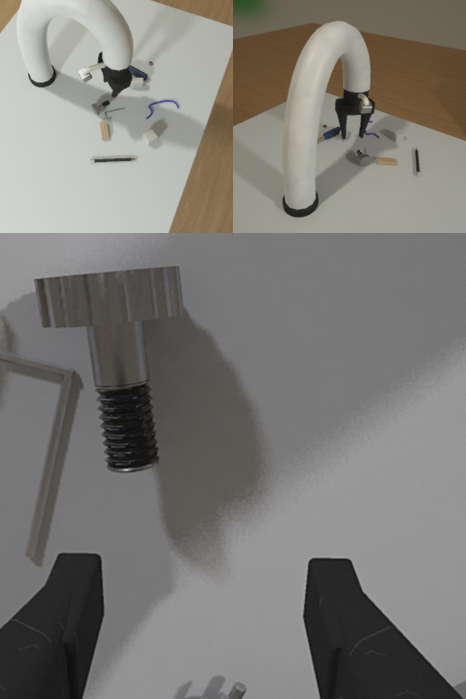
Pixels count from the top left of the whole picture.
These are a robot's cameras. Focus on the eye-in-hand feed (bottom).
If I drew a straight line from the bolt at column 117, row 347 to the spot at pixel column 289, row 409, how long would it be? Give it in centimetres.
6.3 centimetres
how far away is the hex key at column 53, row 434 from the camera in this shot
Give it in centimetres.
19.4 centimetres
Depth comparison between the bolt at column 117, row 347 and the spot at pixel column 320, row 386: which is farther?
The spot at pixel column 320, row 386
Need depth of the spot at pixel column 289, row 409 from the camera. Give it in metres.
0.203 metres
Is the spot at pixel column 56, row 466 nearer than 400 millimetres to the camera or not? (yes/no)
Yes
